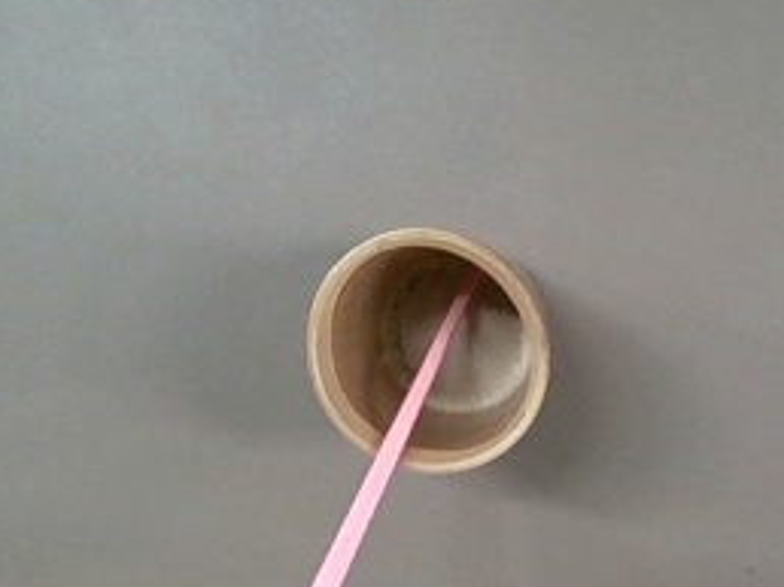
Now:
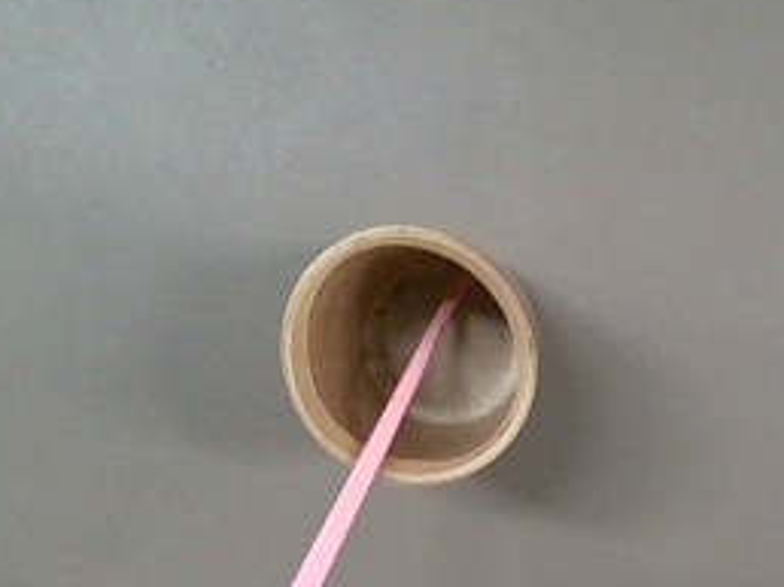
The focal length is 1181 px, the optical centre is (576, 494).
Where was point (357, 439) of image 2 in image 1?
[377, 429]
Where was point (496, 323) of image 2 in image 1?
[507, 317]
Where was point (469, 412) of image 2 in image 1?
[480, 401]
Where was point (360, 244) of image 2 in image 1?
[381, 246]
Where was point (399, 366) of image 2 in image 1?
[415, 358]
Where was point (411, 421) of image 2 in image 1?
[428, 411]
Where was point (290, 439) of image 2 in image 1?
[312, 426]
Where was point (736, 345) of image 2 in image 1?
[737, 338]
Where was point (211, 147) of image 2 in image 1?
[233, 145]
